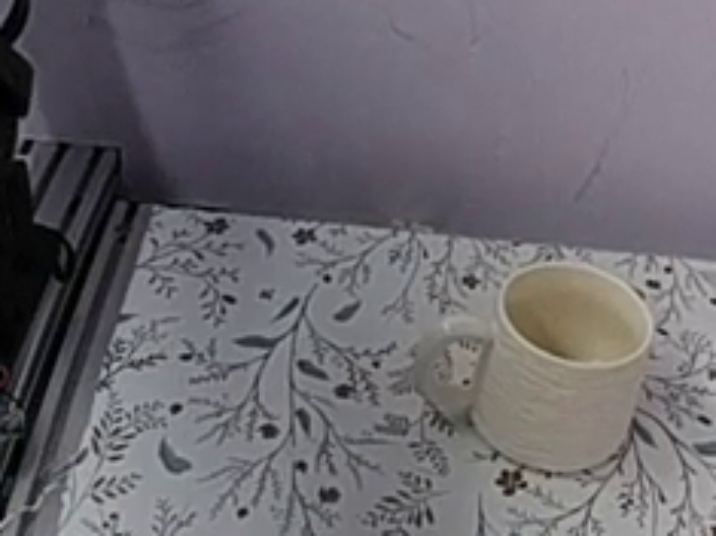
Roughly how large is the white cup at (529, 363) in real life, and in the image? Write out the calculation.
Real span ≈ 11.6 cm
Edges: (507, 455), (555, 263)
Apparent span = √((555 - 507)² + (455 - 263)²) = 198 px
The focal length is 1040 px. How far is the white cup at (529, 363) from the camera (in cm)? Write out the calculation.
Depth = focal length × real span / apparent span = 1040 × 11.6 / 198 = 60.9 cm
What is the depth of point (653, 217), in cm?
84.9
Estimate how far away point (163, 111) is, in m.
0.774
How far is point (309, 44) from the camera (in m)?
0.748
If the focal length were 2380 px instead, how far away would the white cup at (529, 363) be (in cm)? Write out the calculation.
Depth = focal length × real span / apparent span = 2380 × 11.6 / 198 = 139.4 cm
